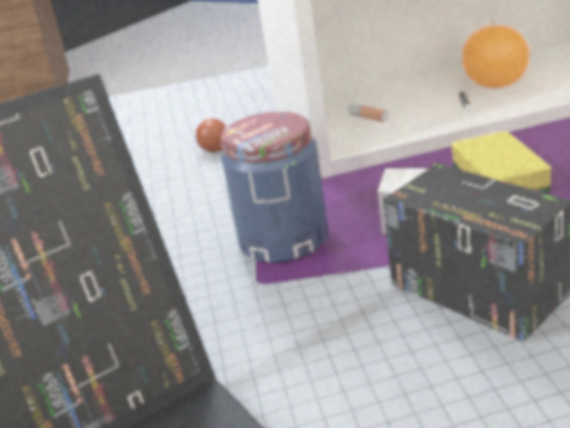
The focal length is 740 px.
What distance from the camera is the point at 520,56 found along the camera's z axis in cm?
82.0

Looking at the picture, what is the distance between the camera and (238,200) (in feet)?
2.02

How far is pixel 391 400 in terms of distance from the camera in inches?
18.97

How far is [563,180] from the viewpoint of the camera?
68.4cm

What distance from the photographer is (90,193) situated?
1.543 ft

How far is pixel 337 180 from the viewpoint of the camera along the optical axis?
2.469ft

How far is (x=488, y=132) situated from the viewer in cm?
78.6

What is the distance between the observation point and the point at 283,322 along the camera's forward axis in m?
0.57

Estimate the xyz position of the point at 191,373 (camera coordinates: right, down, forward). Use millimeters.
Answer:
(-60, 102, 502)

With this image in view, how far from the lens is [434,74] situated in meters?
0.93

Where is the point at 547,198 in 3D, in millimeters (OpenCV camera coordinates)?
(184, -11, 510)

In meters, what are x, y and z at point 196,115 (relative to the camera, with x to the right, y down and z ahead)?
(-0.113, -0.128, 0.967)
